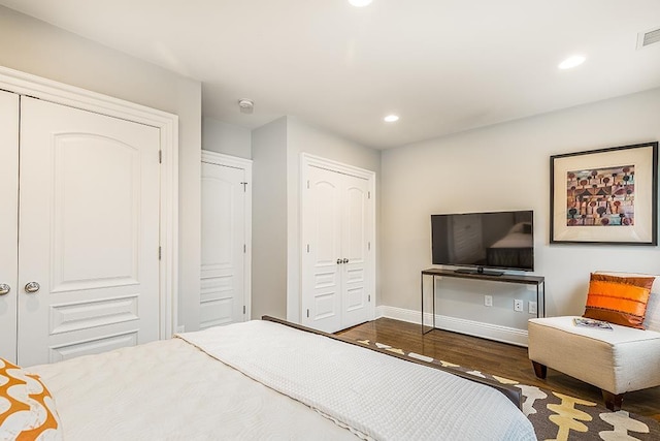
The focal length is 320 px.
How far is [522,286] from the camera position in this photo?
356 cm

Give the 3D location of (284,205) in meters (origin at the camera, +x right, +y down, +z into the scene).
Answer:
(-0.50, -0.17, 3.47)

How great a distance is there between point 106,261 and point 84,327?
1.41 feet

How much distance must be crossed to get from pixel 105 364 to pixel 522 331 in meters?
3.81

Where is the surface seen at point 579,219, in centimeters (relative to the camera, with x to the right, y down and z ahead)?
(248, -1, 320)

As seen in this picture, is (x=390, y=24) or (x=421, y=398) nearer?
(x=421, y=398)

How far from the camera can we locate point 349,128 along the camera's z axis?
3.89 metres

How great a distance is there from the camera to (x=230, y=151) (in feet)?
12.2

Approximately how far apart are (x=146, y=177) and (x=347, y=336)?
9.17 feet

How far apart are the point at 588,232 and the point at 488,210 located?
972 mm

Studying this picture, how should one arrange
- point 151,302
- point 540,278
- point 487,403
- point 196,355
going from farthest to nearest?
point 540,278, point 151,302, point 196,355, point 487,403

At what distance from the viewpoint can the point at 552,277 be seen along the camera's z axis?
11.1 ft

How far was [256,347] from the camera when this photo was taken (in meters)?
1.54

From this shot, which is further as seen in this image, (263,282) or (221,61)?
(263,282)

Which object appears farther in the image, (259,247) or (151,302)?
(259,247)

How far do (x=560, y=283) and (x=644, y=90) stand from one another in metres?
1.92

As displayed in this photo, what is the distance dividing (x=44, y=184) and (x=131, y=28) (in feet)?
3.59

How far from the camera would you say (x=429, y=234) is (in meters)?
4.32

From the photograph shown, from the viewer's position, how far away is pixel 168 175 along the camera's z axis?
2449 millimetres

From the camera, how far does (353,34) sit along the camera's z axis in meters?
2.08

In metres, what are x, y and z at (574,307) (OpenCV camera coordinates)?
(2.45, 0.87, 3.21)

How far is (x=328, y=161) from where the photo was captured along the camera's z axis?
3.96m

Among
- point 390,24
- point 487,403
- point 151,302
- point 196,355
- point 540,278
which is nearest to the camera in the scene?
point 487,403
